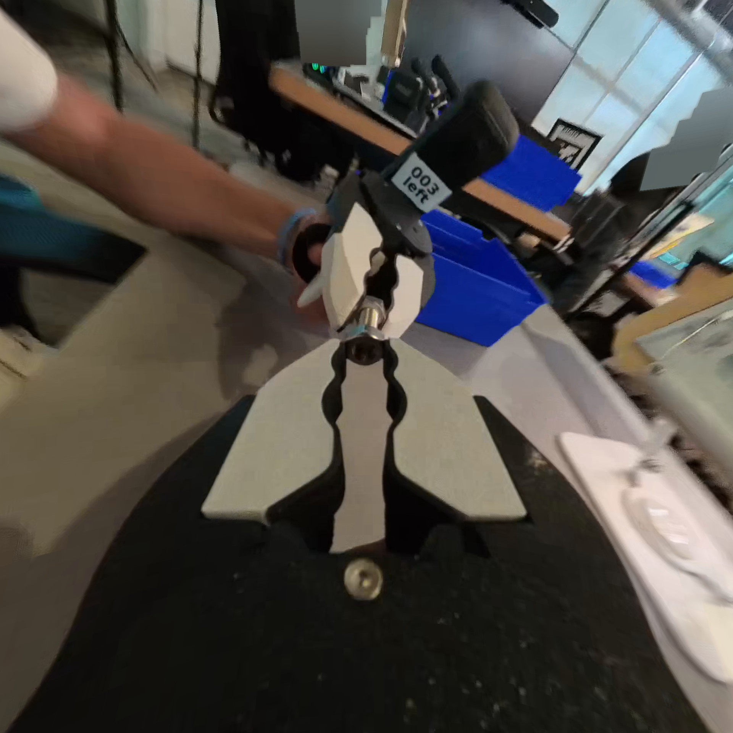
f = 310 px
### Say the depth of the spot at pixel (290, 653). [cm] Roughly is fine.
Approximately 4 cm.

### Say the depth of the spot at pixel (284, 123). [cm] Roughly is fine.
Approximately 167 cm.

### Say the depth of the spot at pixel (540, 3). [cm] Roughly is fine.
Approximately 258 cm.

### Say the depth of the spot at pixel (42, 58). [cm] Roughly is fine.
Approximately 26 cm.

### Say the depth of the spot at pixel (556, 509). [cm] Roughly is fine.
Approximately 6 cm.

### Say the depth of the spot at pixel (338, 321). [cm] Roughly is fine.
Approximately 15 cm.

